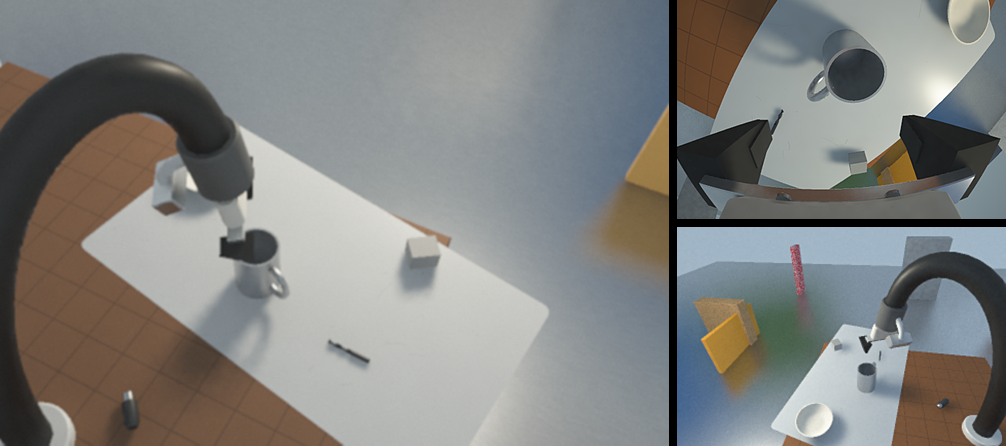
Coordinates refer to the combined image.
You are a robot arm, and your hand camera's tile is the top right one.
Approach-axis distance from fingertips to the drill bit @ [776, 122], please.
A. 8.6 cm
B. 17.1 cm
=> B
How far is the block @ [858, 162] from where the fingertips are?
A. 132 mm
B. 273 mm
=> B
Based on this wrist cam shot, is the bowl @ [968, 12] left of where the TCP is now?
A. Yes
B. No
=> B
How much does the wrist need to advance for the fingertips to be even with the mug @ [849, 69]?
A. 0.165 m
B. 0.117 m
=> A
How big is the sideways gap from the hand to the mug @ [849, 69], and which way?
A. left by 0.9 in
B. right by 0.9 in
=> B
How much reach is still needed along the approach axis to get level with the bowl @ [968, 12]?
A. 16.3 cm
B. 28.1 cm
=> A
